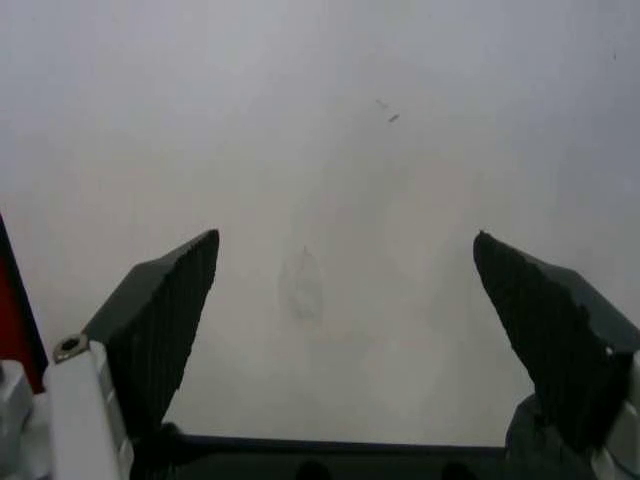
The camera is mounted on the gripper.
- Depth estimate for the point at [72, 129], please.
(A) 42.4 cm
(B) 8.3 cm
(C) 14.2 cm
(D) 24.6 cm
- A
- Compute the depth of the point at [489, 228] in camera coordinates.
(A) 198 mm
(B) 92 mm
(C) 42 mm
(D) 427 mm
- D
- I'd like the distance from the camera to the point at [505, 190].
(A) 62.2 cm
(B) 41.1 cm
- B
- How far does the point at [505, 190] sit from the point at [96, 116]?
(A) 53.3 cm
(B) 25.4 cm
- A
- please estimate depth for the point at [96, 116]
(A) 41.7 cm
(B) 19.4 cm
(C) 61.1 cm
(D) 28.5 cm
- A
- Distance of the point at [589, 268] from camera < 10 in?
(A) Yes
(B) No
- B
